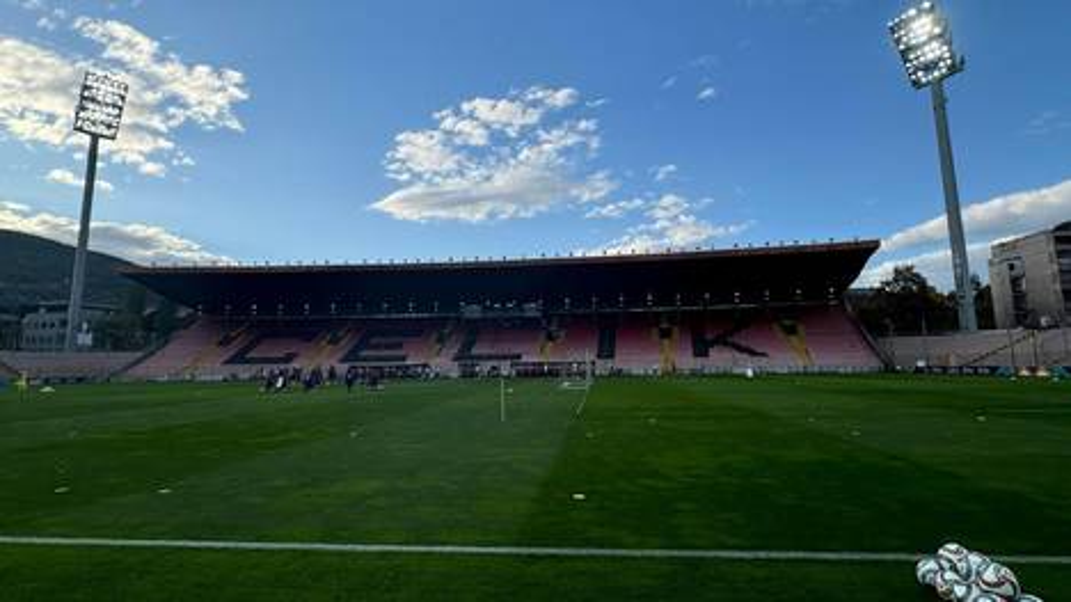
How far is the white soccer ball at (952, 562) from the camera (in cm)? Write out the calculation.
Opposite edges: (960, 544), (960, 576)
Actual size ≈ 23.7 cm
Apparent size = 576 - 544 = 32 px
Focal length ≈ 610 px
Distance = focal length · actual size / apparent size = 610 · 23.7 / 32 = 451.8 cm
